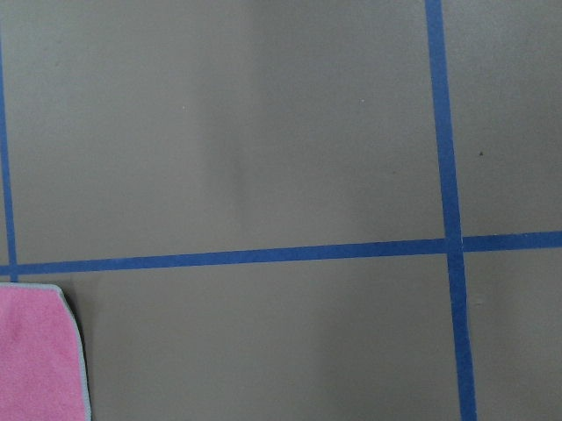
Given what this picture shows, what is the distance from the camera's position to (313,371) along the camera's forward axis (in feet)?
0.976

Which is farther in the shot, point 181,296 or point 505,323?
point 181,296

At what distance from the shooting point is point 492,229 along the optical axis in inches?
10.21

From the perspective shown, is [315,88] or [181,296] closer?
[315,88]

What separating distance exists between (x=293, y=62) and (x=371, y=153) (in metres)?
0.090

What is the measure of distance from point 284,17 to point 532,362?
290 mm

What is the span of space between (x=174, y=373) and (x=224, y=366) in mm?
47

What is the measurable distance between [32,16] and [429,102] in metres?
0.371

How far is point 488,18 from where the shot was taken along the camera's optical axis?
0.849ft

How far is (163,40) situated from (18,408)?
369 mm

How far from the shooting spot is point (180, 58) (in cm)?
33.1

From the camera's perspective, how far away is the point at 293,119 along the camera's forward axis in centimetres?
30.1

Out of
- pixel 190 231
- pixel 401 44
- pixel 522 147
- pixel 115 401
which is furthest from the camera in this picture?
pixel 115 401

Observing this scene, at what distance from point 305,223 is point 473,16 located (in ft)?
0.580

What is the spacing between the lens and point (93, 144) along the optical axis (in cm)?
36.0

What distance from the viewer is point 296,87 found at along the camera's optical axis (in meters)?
0.300

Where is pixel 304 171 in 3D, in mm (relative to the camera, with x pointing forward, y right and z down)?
(299, 17, -28)

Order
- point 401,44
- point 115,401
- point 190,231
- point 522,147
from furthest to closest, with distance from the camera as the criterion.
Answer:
1. point 115,401
2. point 190,231
3. point 401,44
4. point 522,147

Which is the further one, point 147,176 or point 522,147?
point 147,176

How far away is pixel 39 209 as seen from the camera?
381mm

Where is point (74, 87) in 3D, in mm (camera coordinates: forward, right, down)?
(367, -188, -111)

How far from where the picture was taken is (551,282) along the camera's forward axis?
0.249 metres

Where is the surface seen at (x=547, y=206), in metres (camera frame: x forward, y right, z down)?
(0.249, 0.164, -0.002)
